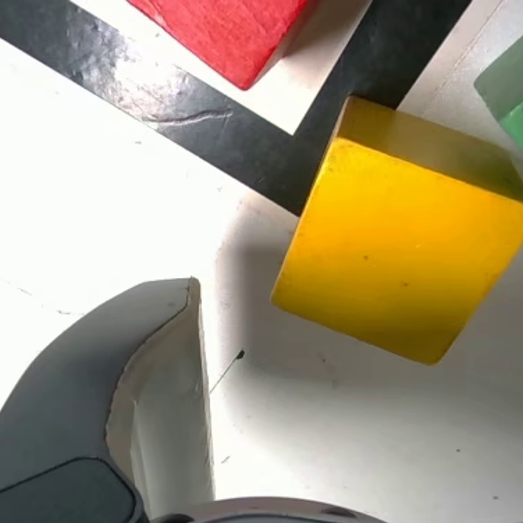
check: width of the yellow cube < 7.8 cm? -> yes
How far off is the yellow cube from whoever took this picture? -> about 11 cm
